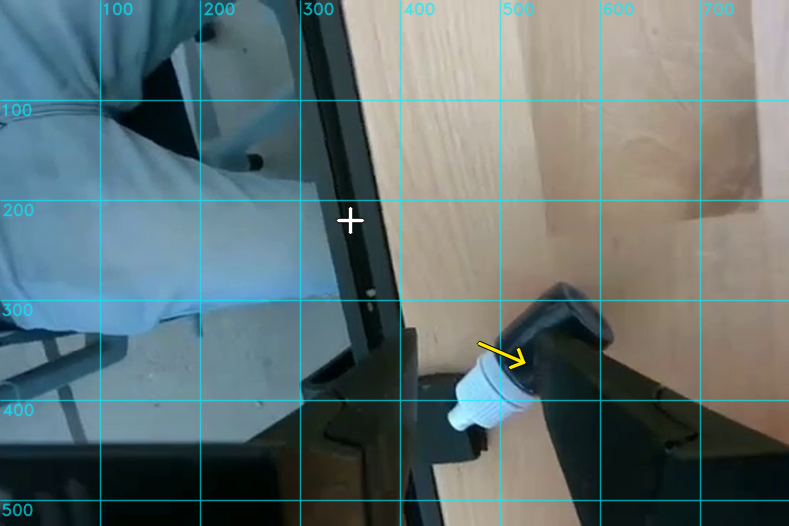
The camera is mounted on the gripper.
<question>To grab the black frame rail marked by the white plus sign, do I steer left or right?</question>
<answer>left</answer>
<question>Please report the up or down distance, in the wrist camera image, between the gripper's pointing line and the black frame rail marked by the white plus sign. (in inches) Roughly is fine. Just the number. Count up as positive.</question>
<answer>+1</answer>
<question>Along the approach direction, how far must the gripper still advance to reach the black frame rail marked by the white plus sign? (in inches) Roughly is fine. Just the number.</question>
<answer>1</answer>
